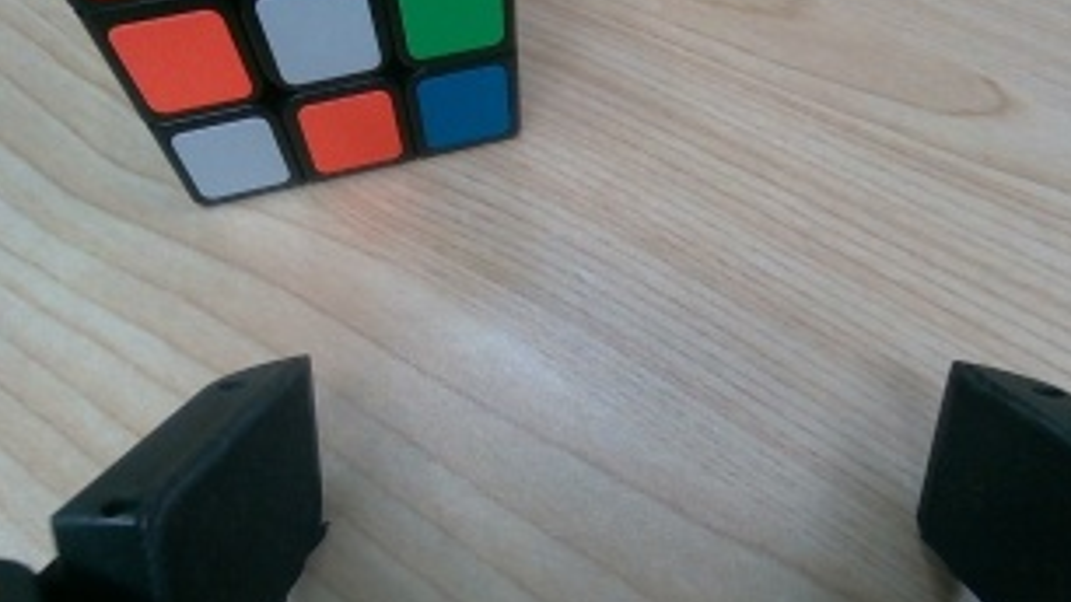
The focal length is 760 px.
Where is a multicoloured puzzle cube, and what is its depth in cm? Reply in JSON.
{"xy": [313, 64], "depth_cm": 10.6}
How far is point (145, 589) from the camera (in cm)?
5.6
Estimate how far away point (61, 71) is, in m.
0.141
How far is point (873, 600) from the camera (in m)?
0.096
